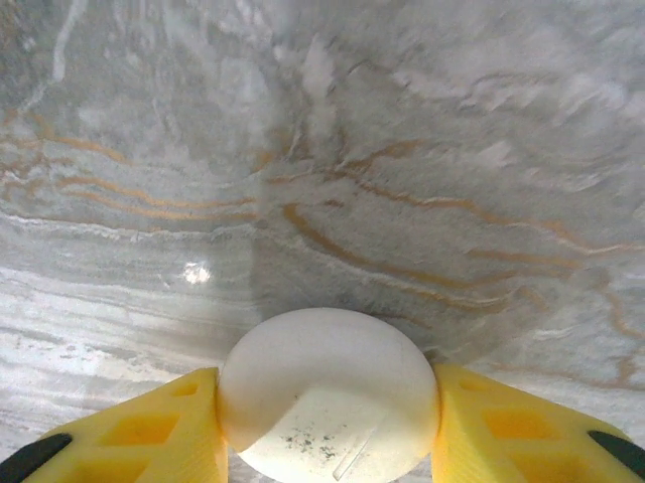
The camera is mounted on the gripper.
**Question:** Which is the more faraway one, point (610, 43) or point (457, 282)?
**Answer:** point (457, 282)

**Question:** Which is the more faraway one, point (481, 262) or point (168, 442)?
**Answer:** point (481, 262)

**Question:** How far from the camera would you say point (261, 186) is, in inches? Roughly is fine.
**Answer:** 3 inches

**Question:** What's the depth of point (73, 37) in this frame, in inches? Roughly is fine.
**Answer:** 3 inches

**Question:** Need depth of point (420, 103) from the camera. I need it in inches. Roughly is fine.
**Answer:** 3 inches

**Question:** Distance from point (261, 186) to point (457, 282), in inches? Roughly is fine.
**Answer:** 2 inches

